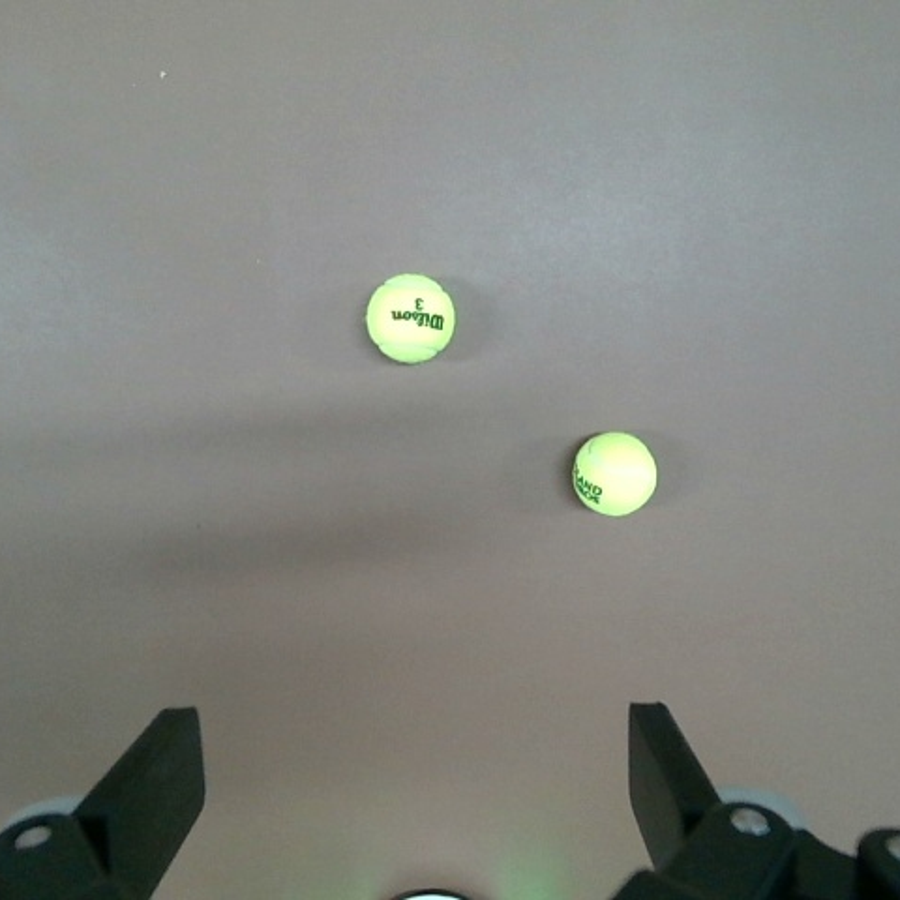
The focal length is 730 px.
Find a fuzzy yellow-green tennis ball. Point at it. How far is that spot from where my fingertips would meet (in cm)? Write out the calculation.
Where the fingertips would meet: pixel (416, 717), depth: about 16.4 cm
Fuzzy yellow-green tennis ball: pixel (411, 310), depth: about 54.1 cm
Ahead = object depth - fingertip depth = 54.1 - 16.4 = 37.7 cm
Right of the fingertips: about -2.8 cm
Down from the fingertips: about -16.6 cm
Straight-line distance = sqrt(ahead^2 + right^2 + down^2) = sqrt(37.7^2 + (-2.8)^2 + (-16.6)^2) = 41.3 cm
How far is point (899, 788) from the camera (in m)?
0.690
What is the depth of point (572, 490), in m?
0.635
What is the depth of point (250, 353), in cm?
61.3
